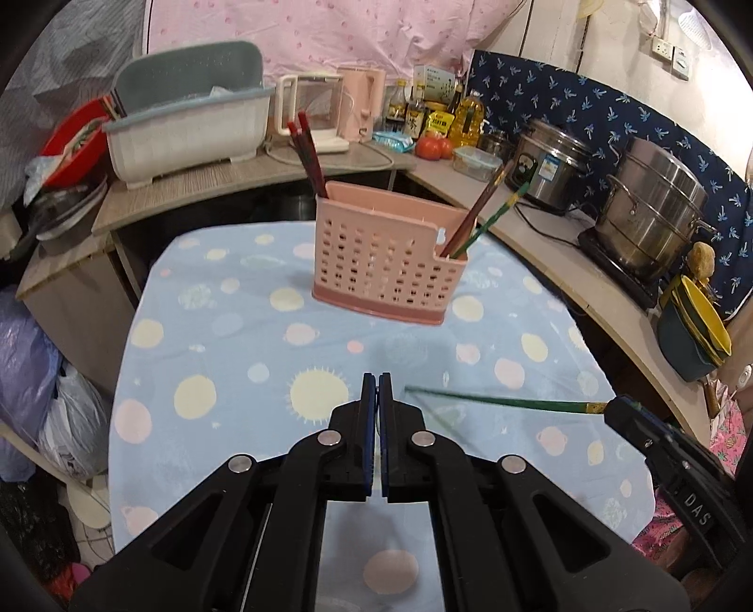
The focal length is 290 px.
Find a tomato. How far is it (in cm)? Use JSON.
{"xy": [427, 147], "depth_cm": 82.2}
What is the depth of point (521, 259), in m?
0.579
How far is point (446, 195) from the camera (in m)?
0.664
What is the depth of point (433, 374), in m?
0.331
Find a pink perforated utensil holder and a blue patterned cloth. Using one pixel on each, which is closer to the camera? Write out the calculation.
Pink perforated utensil holder: at (380, 264), depth ≈ 33.3 cm
Blue patterned cloth: at (518, 90), depth ≈ 83.4 cm
Depths: 33.3 < 83.4
Closer: pink perforated utensil holder
